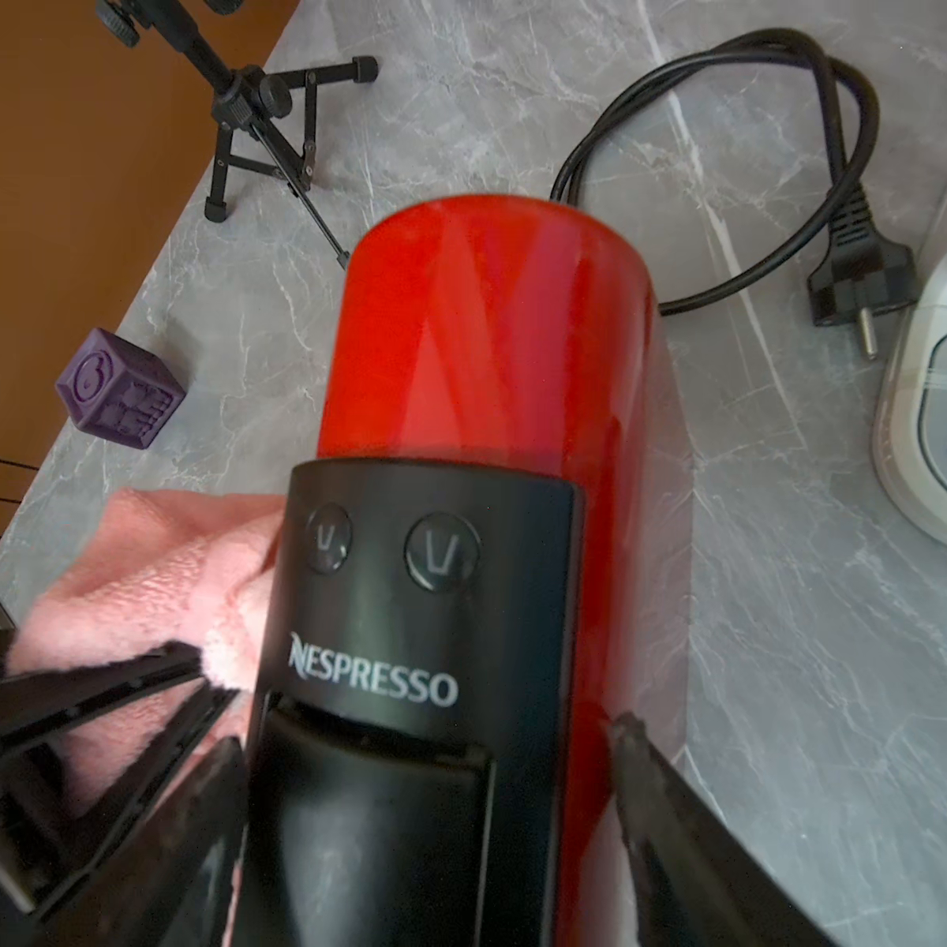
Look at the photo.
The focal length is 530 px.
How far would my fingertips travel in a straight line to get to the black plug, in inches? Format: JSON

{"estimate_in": 10.1}

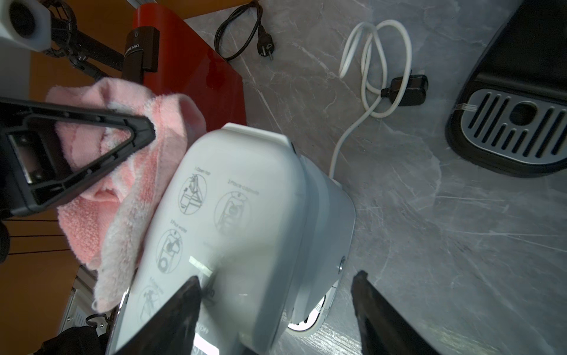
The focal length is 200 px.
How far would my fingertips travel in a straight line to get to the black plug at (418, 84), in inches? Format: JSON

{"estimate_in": 12.1}

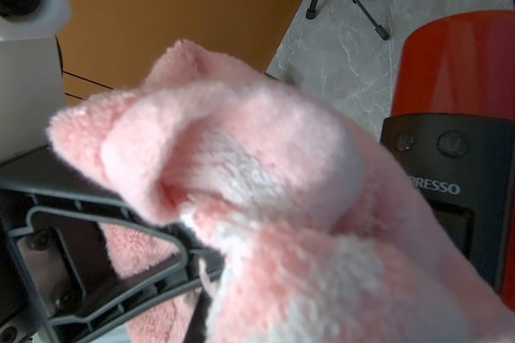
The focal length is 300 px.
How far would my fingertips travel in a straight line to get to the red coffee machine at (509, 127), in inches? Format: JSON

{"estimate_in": 5.7}

